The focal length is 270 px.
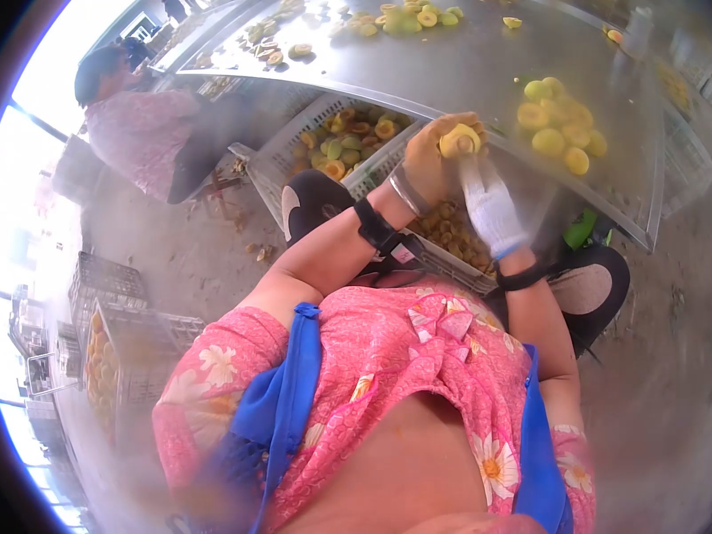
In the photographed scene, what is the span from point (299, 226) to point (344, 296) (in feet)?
0.80

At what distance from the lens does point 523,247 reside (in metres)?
0.30

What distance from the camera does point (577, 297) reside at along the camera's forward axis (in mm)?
296

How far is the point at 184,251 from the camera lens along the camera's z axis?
115.4 centimetres

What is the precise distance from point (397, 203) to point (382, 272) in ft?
0.33

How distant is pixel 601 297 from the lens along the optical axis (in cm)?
27.0

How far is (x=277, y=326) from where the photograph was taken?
0.22 meters

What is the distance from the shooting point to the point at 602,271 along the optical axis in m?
0.27

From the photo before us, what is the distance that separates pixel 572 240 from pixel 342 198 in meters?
0.64

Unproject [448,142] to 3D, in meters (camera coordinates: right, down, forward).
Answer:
(0.121, -0.171, 0.329)

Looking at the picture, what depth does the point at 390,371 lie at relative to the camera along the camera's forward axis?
196 mm

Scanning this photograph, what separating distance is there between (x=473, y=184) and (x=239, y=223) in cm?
100.1

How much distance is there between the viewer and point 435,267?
2.615 ft

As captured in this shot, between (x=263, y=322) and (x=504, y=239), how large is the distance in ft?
0.94

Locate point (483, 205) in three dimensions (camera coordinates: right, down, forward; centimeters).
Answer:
(15.5, -7.6, 30.2)

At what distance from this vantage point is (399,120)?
2.497ft

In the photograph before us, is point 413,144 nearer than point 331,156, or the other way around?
point 413,144

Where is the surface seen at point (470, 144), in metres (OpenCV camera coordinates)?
(0.156, -0.174, 0.330)

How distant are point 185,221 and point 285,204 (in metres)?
1.04
